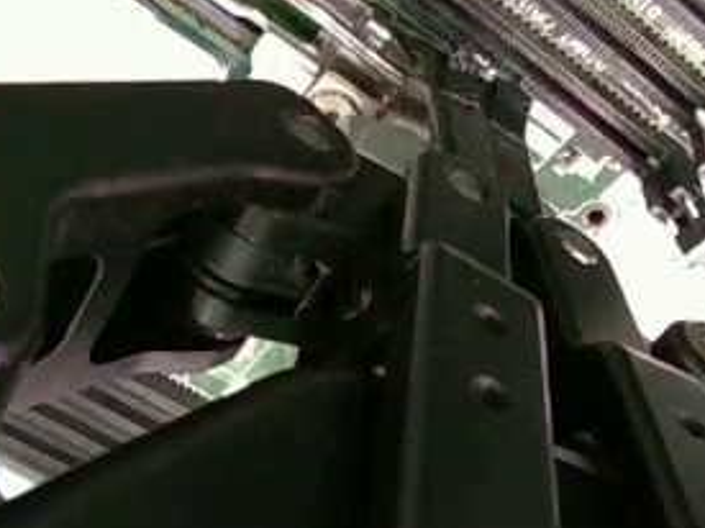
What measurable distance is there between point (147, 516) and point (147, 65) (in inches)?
3.59

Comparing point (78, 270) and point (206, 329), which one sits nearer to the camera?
point (78, 270)

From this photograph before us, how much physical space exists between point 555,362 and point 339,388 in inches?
1.27

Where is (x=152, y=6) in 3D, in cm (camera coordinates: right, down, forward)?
(-2.7, -3.5, 14.4)

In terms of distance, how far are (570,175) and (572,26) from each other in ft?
0.084

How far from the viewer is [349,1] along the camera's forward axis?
14.5cm

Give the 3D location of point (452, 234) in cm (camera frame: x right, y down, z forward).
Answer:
(1.1, -0.3, 11.7)

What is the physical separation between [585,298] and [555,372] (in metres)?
0.013

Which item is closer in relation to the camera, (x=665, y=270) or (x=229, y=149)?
(x=229, y=149)

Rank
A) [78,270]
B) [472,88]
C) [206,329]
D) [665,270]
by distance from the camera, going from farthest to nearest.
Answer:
[665,270] → [472,88] → [206,329] → [78,270]

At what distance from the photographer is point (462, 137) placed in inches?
5.45

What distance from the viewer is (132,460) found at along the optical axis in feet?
0.247

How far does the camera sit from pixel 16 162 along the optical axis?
0.090m

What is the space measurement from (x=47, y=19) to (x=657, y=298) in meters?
0.106

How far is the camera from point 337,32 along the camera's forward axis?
147 mm

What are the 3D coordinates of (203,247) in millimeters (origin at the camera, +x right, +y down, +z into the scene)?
(-16, -2, 113)

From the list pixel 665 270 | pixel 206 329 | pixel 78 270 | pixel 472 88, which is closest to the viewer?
pixel 78 270

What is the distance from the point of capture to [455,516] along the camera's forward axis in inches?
2.90

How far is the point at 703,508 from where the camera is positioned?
0.088 metres

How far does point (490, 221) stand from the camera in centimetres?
12.3

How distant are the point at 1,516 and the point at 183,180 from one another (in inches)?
1.69

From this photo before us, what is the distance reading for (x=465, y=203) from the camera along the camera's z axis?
12.3 cm

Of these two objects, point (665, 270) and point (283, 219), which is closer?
point (283, 219)
